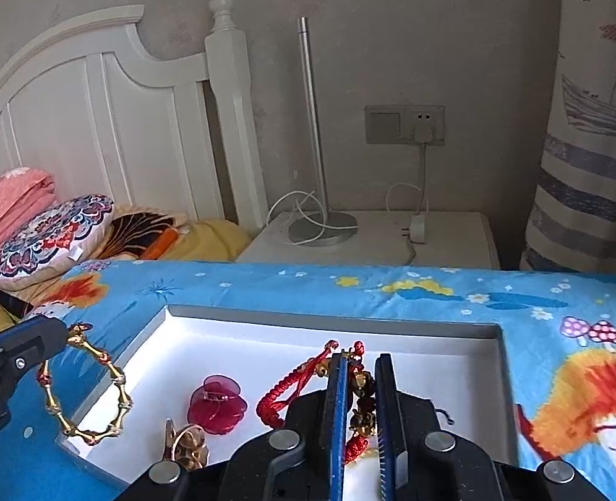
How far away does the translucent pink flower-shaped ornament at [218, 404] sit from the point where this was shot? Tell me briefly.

The depth is 24.1 cm.

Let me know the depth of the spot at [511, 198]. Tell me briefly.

Its depth is about 79.2 cm.

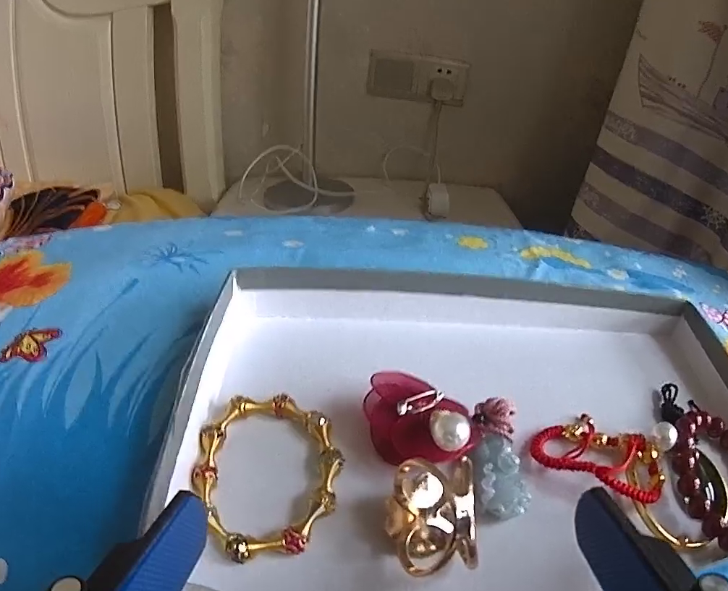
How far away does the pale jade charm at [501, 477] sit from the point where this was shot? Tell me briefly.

The depth is 15.8 cm.

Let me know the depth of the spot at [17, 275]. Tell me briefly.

Its depth is about 27.5 cm.

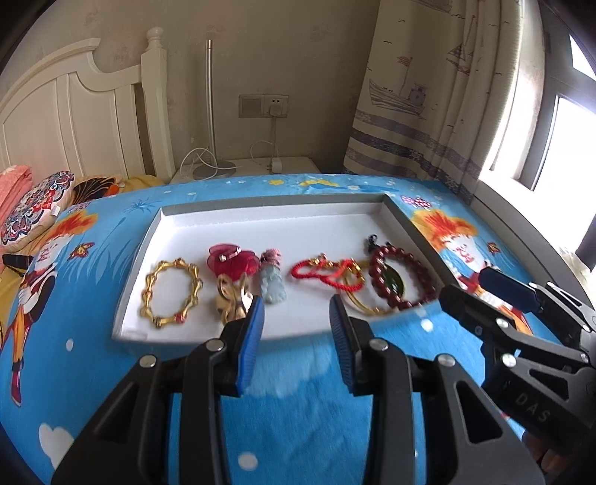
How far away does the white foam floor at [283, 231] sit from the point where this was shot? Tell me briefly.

The depth is 26.5 cm.

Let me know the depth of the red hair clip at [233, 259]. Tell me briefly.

Its depth is about 19.7 cm.

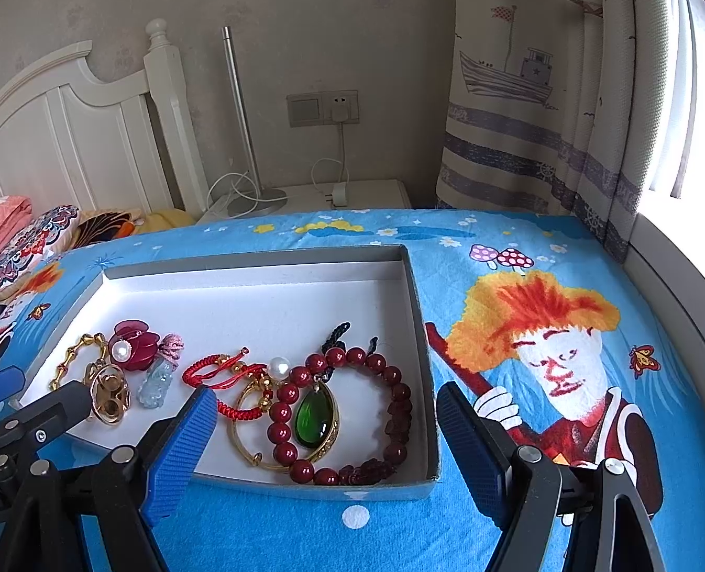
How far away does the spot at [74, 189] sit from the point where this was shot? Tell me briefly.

The depth is 76.7 cm.

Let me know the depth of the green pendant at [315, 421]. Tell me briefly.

Its depth is about 15.5 cm.

